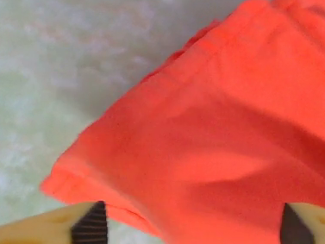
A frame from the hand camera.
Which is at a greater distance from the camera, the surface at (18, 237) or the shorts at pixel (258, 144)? the shorts at pixel (258, 144)
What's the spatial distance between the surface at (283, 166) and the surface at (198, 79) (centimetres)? 10.0 centimetres
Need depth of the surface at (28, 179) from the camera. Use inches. 11.2 inches
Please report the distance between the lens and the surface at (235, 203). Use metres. 0.259 metres
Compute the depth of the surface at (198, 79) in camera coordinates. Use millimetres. 281 millimetres
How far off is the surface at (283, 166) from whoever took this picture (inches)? 10.8 inches
